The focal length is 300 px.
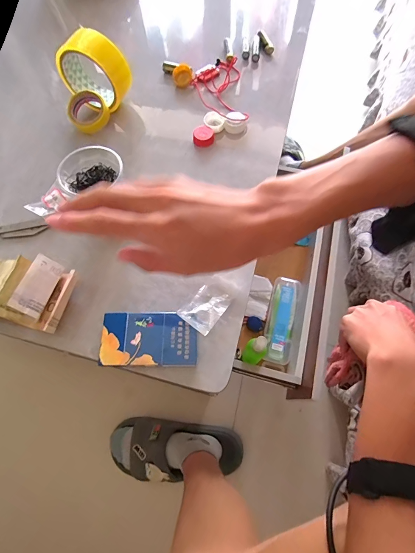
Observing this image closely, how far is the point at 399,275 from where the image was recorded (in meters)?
0.645

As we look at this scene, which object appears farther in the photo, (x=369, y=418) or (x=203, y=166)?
(x=203, y=166)

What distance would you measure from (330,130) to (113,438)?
1.473 metres

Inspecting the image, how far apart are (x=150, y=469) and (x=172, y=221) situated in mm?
602

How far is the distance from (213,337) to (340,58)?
1707mm

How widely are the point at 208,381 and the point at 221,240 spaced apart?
15.8 cm

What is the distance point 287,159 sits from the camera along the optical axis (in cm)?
88.4

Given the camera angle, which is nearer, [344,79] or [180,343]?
[180,343]

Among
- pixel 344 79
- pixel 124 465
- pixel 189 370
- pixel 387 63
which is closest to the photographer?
pixel 189 370

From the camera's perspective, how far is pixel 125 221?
21.8 centimetres

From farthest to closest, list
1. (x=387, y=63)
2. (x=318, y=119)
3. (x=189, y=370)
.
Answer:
(x=318, y=119), (x=387, y=63), (x=189, y=370)

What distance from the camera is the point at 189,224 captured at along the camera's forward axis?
8.75 inches

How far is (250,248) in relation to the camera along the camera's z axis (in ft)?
0.801

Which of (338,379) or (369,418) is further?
(338,379)

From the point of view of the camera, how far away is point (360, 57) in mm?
1280

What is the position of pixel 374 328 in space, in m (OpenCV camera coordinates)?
(0.187, 0.058, 0.338)

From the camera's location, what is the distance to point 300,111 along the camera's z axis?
1.762 meters

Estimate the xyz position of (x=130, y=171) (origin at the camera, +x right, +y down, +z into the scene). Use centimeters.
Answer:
(-11.1, -15.0, 43.5)

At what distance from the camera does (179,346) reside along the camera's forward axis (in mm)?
314

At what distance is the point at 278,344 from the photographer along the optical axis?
1.786 ft

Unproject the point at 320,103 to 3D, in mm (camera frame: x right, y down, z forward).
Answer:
(575, -885, 1548)

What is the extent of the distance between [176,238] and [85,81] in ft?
1.307

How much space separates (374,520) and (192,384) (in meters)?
0.177
